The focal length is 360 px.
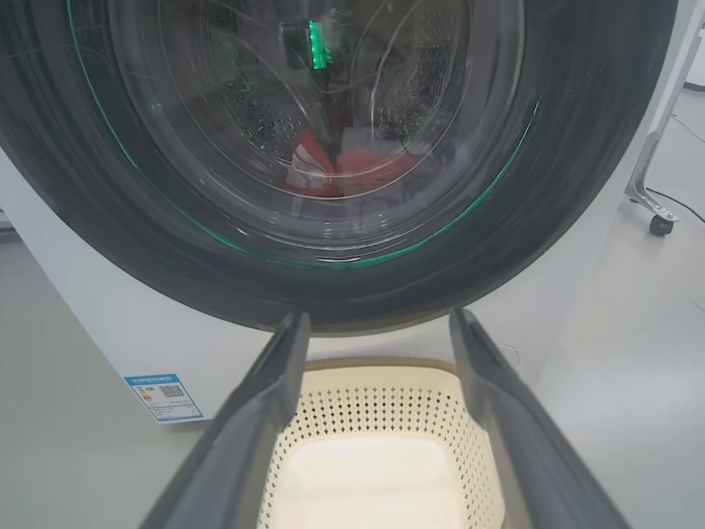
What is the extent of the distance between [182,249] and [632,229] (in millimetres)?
1152

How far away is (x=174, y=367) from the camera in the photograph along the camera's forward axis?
1.381 feet

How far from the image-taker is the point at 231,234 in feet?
1.070

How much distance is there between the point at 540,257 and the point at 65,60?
40.4 cm

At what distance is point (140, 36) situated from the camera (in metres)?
0.253

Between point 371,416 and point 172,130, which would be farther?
point 371,416

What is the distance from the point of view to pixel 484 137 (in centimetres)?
30.5

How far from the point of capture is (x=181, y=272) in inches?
12.59

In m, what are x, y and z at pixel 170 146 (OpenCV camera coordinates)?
(-0.145, -0.094, 0.297)

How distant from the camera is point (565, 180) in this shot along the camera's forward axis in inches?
10.95

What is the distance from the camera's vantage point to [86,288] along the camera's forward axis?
13.51 inches

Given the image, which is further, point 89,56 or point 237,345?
point 237,345

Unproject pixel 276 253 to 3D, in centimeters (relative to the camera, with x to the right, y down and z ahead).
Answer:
(-6.8, -1.0, 33.2)

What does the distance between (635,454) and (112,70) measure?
0.767m

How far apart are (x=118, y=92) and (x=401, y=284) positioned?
10.34 inches

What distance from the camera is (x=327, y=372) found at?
1.344ft
